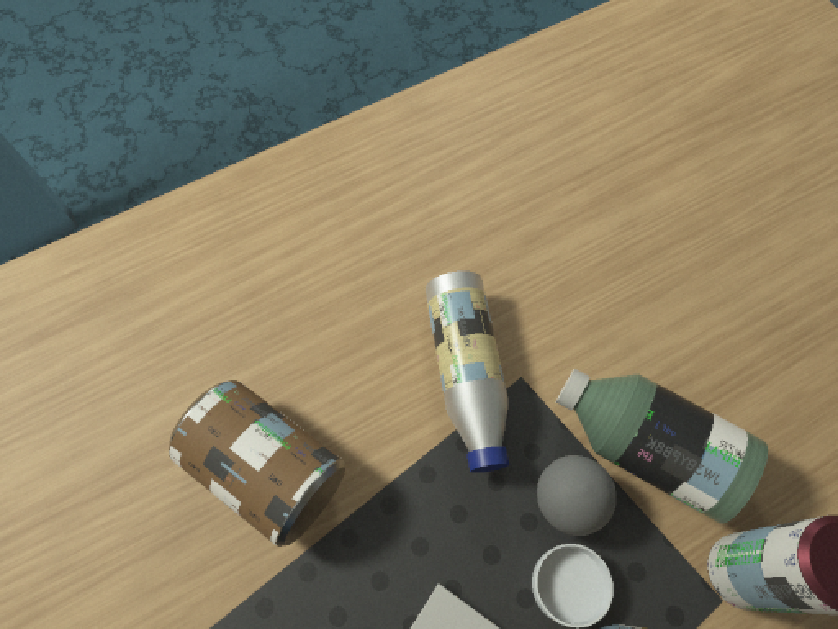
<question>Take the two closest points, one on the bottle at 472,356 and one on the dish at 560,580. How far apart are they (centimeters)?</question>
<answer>6.6</answer>
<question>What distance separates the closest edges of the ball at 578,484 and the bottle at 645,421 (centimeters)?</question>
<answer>0.7</answer>
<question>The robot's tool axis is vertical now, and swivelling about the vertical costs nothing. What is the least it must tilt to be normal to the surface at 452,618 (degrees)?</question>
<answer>0</answer>
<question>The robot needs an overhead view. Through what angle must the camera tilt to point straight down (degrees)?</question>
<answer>23</answer>
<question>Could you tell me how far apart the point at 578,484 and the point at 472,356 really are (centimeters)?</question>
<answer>12.0</answer>
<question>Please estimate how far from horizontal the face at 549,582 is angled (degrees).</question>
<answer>0</answer>
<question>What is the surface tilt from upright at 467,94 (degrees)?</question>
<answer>90</answer>
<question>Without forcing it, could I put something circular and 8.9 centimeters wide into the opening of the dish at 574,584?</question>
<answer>no</answer>
